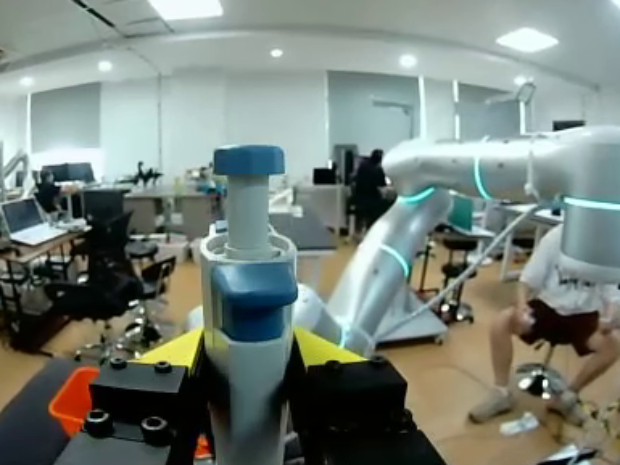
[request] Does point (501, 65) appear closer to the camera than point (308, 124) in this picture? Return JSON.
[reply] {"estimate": true}
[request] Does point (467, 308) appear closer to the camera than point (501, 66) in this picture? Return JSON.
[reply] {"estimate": true}
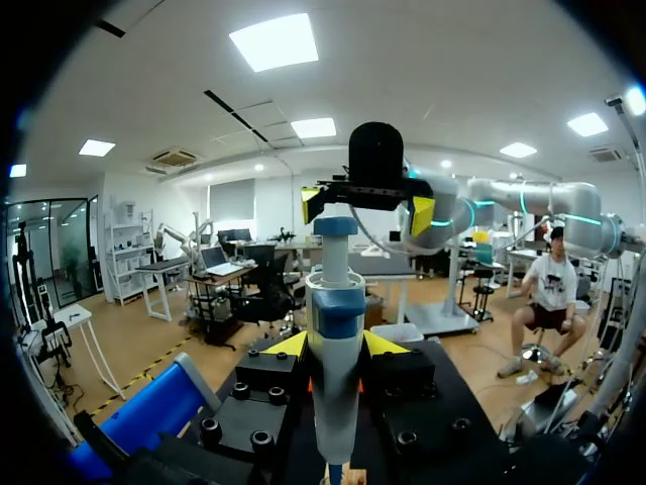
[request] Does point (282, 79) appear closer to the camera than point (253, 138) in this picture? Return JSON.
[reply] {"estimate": true}
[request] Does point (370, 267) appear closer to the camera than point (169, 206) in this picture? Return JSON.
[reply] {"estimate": true}
